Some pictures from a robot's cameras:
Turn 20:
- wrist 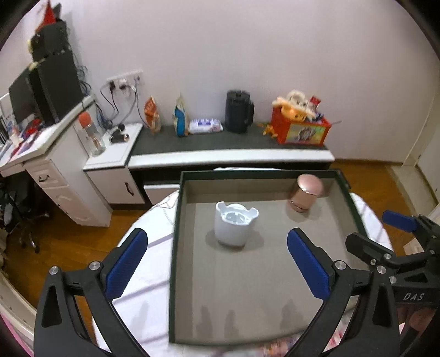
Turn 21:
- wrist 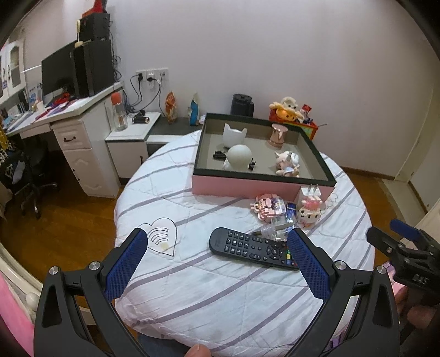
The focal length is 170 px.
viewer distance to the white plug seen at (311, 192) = 26.9 cm
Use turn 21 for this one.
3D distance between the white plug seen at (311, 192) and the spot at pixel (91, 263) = 31.2 cm
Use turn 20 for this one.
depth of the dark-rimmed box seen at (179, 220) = 21.5 cm
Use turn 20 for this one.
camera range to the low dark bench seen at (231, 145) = 87.6 cm
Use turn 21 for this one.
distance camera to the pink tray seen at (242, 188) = 29.0 cm
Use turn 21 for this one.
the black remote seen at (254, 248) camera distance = 22.6 cm
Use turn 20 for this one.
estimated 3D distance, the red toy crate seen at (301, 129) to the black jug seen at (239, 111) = 35.9 cm
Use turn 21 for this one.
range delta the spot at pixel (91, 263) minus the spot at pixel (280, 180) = -21.2 cm
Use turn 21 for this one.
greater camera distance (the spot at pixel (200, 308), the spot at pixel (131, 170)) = the spot at pixel (131, 170)
